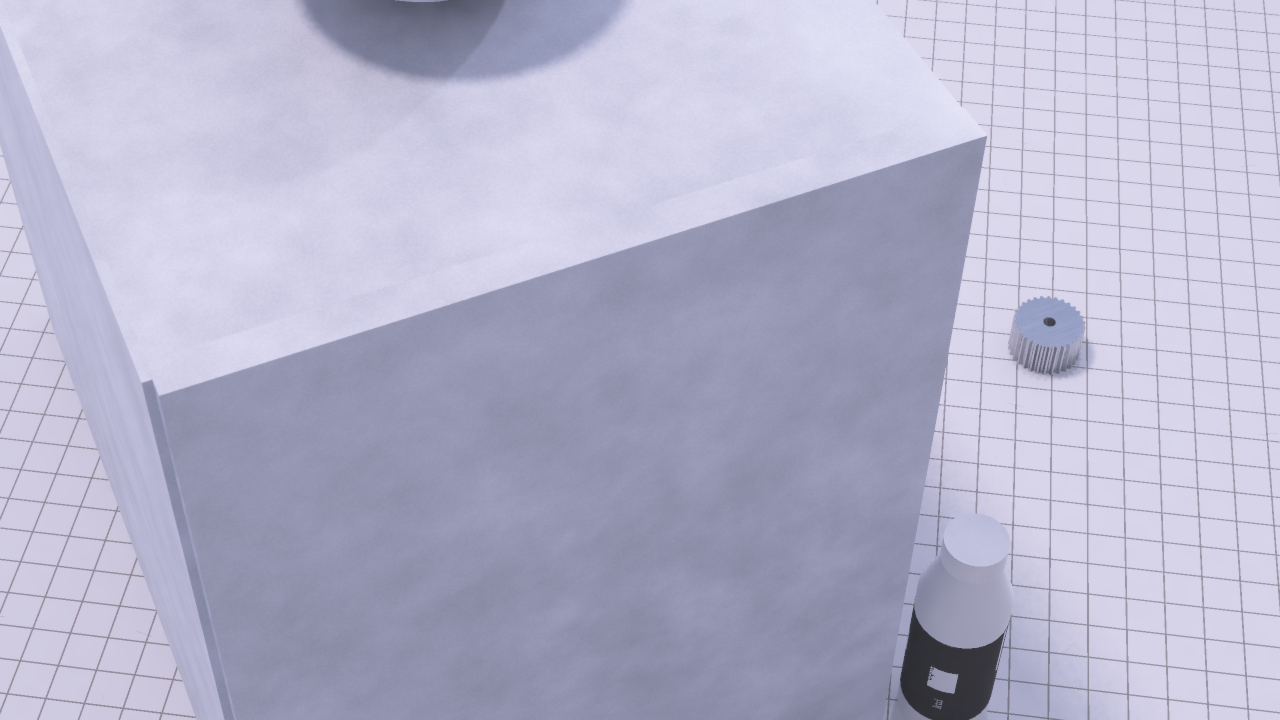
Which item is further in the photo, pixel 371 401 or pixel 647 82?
pixel 647 82

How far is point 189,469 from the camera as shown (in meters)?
0.706

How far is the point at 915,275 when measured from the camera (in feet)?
2.631

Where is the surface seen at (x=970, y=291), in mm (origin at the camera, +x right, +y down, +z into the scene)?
(193, -40, 1251)

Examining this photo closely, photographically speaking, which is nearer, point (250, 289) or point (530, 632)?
point (250, 289)

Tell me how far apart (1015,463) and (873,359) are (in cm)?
36.0

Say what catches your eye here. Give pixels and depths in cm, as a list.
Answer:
- gear [1046, 335]: 119.8 cm

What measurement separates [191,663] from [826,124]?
37.7 centimetres

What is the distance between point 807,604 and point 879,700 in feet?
0.384

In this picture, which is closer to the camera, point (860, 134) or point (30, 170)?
point (860, 134)

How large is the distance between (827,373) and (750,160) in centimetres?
10.8

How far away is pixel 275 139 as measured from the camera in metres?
0.756

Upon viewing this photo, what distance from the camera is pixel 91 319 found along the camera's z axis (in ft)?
2.728

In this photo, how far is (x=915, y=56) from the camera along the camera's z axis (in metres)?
0.790

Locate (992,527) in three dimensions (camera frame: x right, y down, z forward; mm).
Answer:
(159, 76, 970)

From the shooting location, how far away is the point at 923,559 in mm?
1122

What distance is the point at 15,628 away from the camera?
42.79 inches

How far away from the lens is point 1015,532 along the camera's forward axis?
3.723 feet
